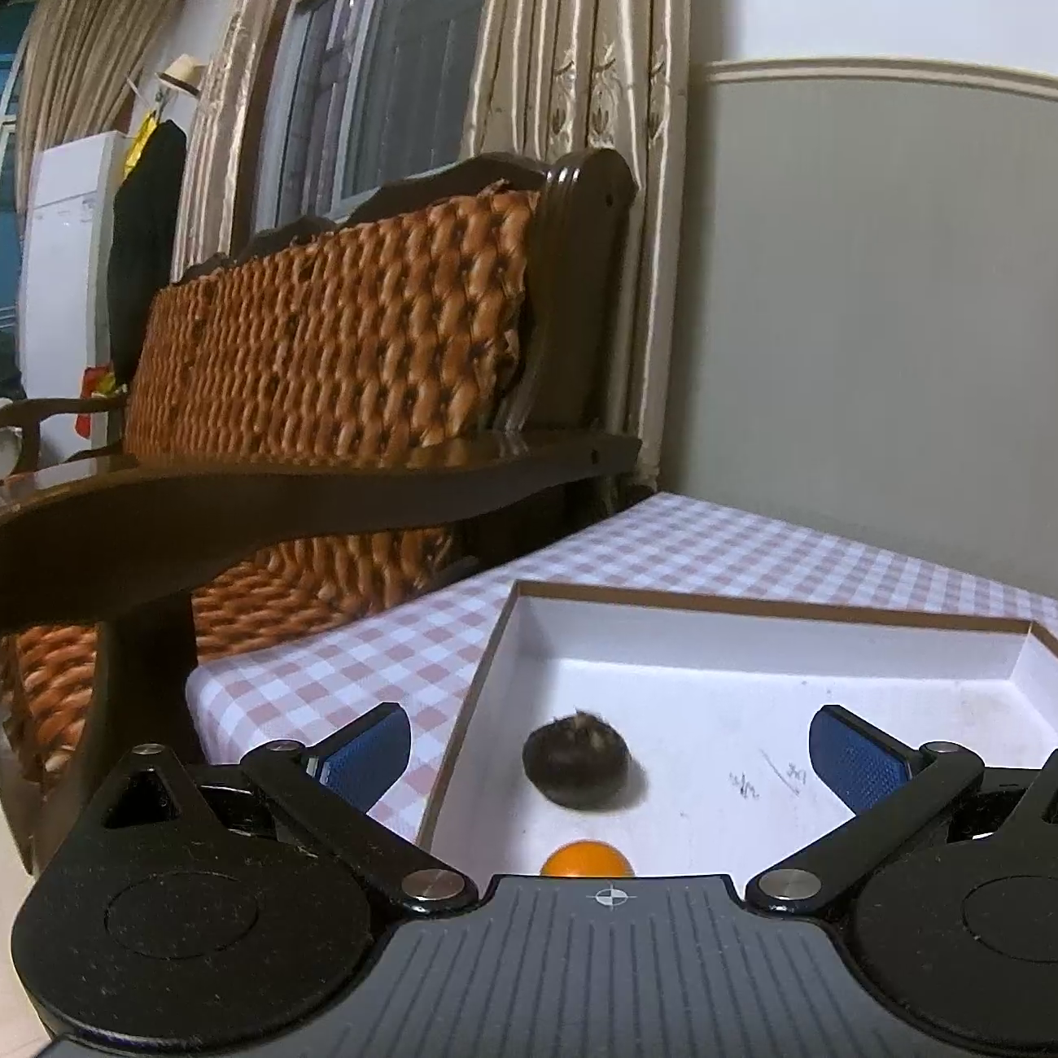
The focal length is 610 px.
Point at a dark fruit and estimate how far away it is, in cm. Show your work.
Location: (573, 758)
Edges: (542, 726), (613, 796)
Apparent span = √((613 - 542)² + (796 - 726)²) = 100 px
True span ≈ 3.9 cm
Depth = focal length × true span / apparent span = 610 × 3.9 / 100 = 23.8 cm
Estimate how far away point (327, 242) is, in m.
0.78
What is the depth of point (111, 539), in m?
0.23
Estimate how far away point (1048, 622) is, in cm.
43.3
